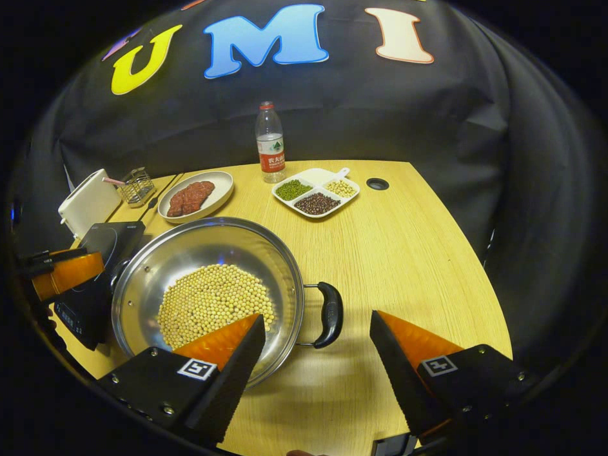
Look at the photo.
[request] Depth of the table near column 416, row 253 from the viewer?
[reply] 295 mm
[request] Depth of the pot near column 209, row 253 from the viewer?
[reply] 302 mm
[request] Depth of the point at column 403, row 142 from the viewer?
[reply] 509 mm
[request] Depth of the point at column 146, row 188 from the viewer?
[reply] 518 mm
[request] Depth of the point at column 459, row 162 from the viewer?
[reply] 488 mm
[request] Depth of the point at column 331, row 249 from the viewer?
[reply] 322 mm
